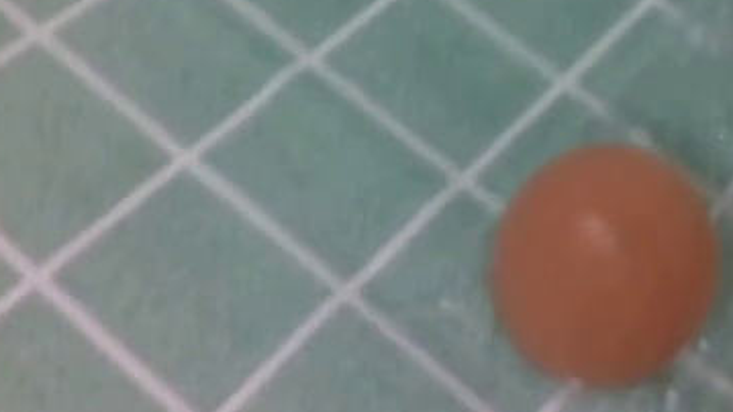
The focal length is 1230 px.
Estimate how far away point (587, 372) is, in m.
0.243
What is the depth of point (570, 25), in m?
0.314
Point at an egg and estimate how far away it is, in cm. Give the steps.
Pixel: (605, 258)
Edge pixels: (604, 145), (604, 386)
Size in the image = 386 - 145 = 241 px
True size ≈ 4.7 cm
Depth = focal length × true size / size in the image = 1230 × 4.7 / 241 = 24.0 cm
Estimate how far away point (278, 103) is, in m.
0.286
